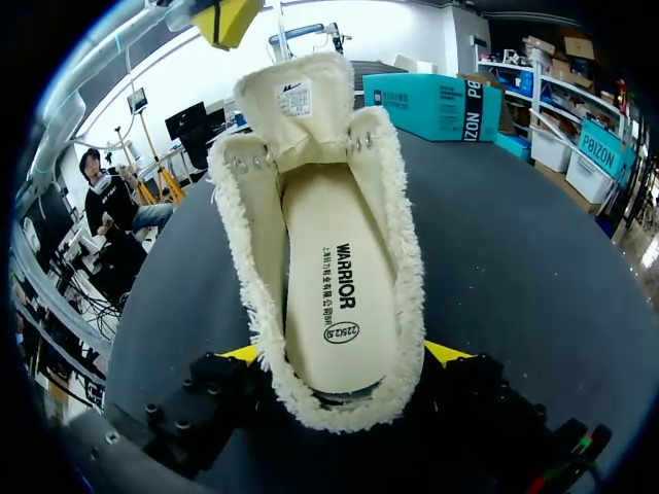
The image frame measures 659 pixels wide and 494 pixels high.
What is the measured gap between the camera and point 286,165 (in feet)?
0.457

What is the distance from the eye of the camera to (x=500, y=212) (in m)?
0.189

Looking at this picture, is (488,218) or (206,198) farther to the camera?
(206,198)

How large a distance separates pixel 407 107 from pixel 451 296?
0.439 metres

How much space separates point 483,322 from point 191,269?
252 mm

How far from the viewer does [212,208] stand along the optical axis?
25.6 centimetres

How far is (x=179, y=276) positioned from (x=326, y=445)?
19.8 cm

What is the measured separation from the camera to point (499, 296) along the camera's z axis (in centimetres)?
12.5

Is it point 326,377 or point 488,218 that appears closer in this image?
point 326,377

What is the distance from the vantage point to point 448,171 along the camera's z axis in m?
0.261

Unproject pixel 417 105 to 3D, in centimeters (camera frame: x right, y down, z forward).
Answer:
(15.1, -31.9, 33.7)

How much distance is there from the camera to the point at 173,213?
10.96 inches

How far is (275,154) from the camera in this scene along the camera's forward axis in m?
0.131

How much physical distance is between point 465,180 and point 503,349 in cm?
22.4

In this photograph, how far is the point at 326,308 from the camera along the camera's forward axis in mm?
99

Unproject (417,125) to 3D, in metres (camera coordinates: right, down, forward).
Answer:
(0.156, -0.288, 0.370)

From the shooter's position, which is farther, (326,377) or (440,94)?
(440,94)

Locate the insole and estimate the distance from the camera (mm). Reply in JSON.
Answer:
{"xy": [340, 298], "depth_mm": 101}

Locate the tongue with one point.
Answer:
[293, 103]
